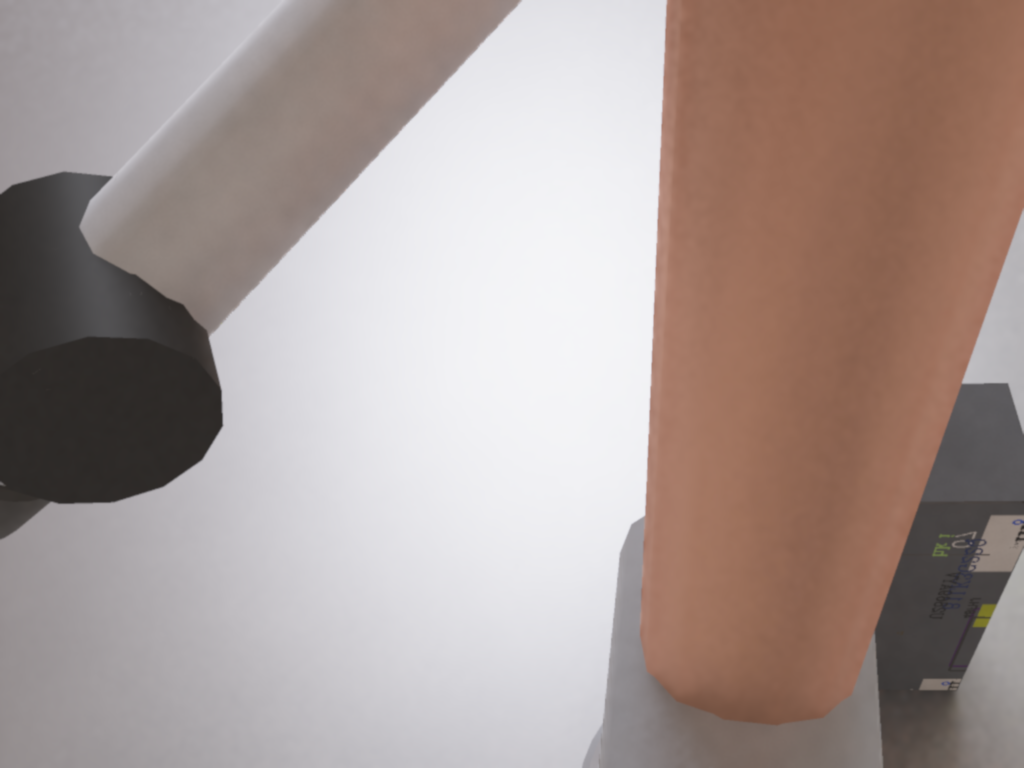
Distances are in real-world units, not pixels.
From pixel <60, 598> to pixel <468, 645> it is 9.6 in.
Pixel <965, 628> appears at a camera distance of 21.6 in.
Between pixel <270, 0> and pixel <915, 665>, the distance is 32.7 in.
